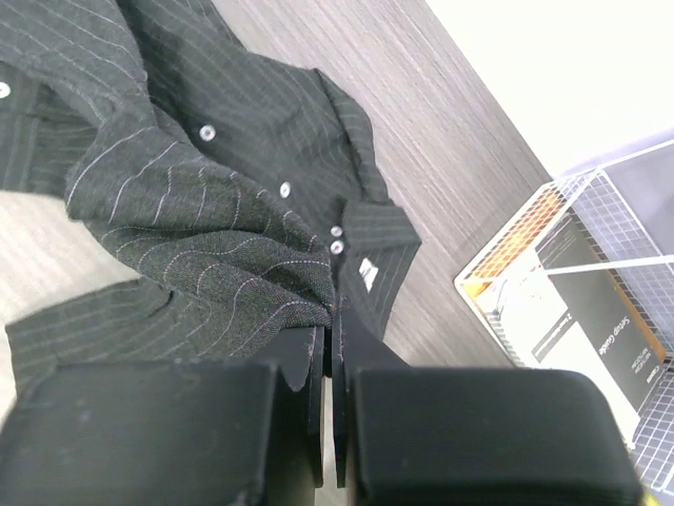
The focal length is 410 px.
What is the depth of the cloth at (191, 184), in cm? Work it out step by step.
Real size ≈ 31.0 cm
Edges: (35, 192), (381, 176)
Apparent size = √((381 − 35)² + (192 − 176)²) = 346 px
Distance from the camera = focal length × real size / apparent size = 410 × 31.0 / 346 = 36.7 cm
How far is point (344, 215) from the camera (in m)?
0.404
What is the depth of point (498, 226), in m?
0.503
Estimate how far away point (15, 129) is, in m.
0.336
